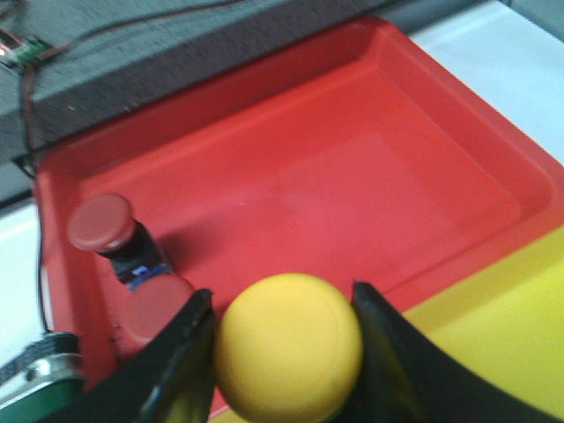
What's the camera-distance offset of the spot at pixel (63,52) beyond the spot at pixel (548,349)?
7.8 centimeters
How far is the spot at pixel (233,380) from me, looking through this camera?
9.5 centimeters
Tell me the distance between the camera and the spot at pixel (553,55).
38.0 centimeters
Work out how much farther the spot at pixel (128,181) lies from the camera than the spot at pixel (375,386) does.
28.0 centimeters
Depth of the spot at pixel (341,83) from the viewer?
40.2 centimeters
